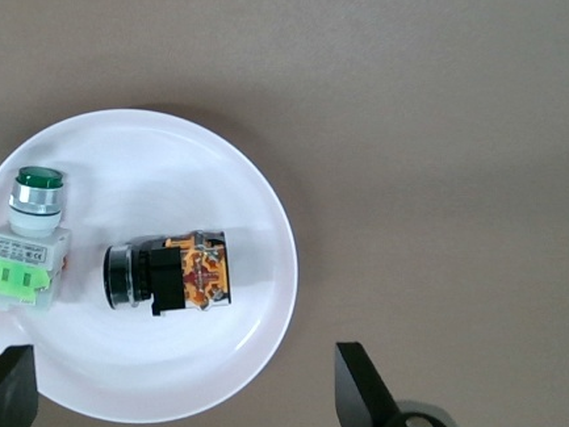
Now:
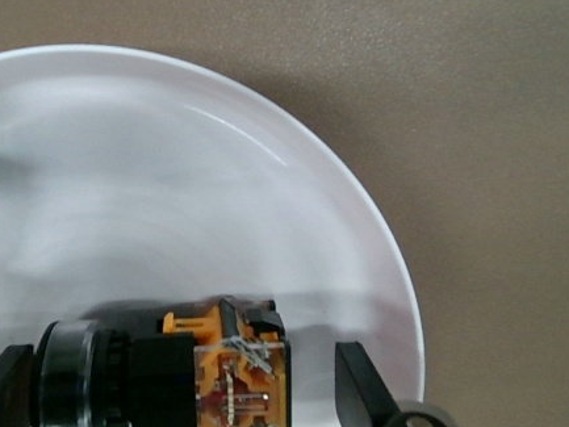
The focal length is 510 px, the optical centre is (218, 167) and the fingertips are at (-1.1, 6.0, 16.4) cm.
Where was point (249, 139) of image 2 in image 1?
[205, 150]
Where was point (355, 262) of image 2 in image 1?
[263, 212]
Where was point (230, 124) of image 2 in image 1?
[196, 142]
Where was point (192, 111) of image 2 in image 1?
[175, 137]
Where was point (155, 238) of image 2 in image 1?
[159, 201]
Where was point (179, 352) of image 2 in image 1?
[173, 254]
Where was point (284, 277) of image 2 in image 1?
[227, 219]
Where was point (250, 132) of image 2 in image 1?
[206, 145]
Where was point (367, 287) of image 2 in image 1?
[269, 225]
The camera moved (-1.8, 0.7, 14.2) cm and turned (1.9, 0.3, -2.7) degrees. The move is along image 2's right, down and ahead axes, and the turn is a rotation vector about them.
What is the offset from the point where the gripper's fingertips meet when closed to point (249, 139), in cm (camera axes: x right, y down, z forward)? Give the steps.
In image 1: (205, 150)
Lens distortion: small
Without the rotation = (205, 150) rotated by (-1.9, -0.3, 2.7) degrees = (203, 166)
Disparity in x = 203 − 249 = -46 px
Pixels from centre = 203 − 218 = -15 px
Depth = (focal length × move right − pixels from centre × move ahead) / disparity = (510 × (-1.8) − (-15) × 14.2) / (-46) = (-918 − (-213)) / (-46) = -705 / (-46) = 15.3 cm
Right of the camera = (x − centre x) × depth / focal length = (249 − 218) × 15.3 / 510 = 0.9 cm
Down from the camera = (y − centre y) × depth / focal length = (139 − 167) × 15.3 / 510 = -0.8 cm
Offset = (right, down, depth) − fingertips = (0.9, -0.8, 15.3) − (-1.1, 6.0, 16.4) = (2.0, -6.8, -1.1) cm
Between the fingers? no
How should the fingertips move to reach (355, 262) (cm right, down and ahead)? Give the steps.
In image 1: (263, 212)
Lens distortion: small
Without the rotation = (263, 212) rotated by (-1.9, -0.3, 2.7) degrees = (258, 231)
Disparity in x = 258 − 355 = -97 px
Pixels from centre = 258 − 218 = 40 px
Depth = (focal length × move right − pixels from centre × move ahead) / disparity = (510 × (-1.8) − 40 × 14.2) / (-97) = (-918 − 568) / (-97) = -1486 / (-97) = 15.3 cm
Right of the camera = (x − centre x) × depth / focal length = (355 − 218) × 15.3 / 510 = 4.1 cm
Down from the camera = (y − centre y) × depth / focal length = (262 − 167) × 15.3 / 510 = 2.9 cm
Offset = (right, down, depth) − fingertips = (4.1, 2.9, 15.3) − (-1.1, 6.0, 16.4) = (5.2, -3.1, -1.1) cm
Between the fingers? no
